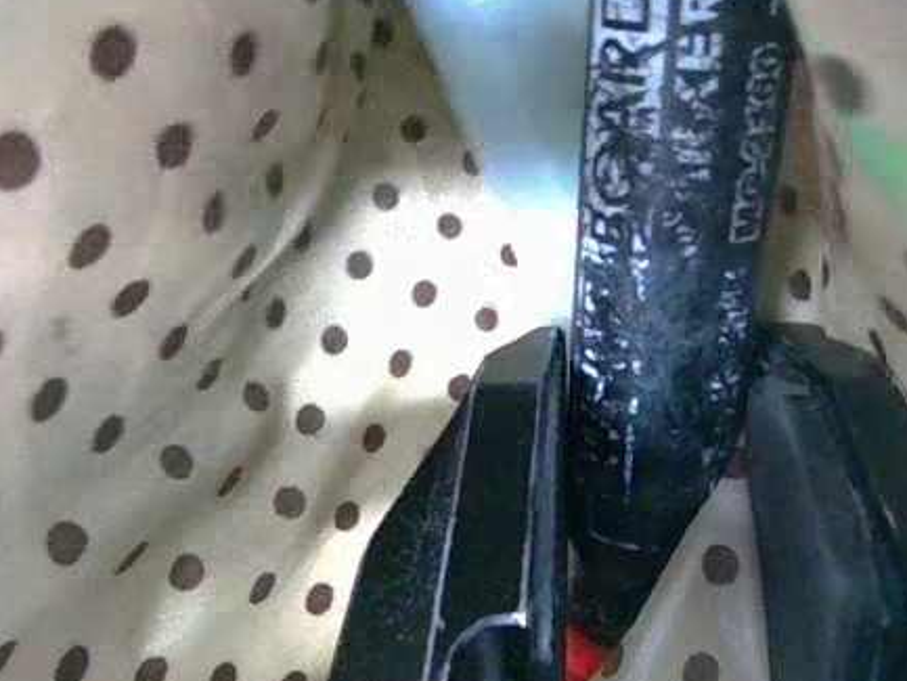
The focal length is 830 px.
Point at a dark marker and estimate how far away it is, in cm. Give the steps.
Pixel: (673, 191)
Opposite edges: (578, 205), (766, 216)
Size in the image = √((766 - 578)² + (216 - 205)²) = 188 px
Actual size ≈ 1.8 cm
Depth = focal length × actual size / size in the image = 830 × 1.8 / 188 = 7.9 cm
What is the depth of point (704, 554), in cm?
9.7
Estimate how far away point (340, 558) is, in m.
0.11
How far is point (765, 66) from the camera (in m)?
0.07
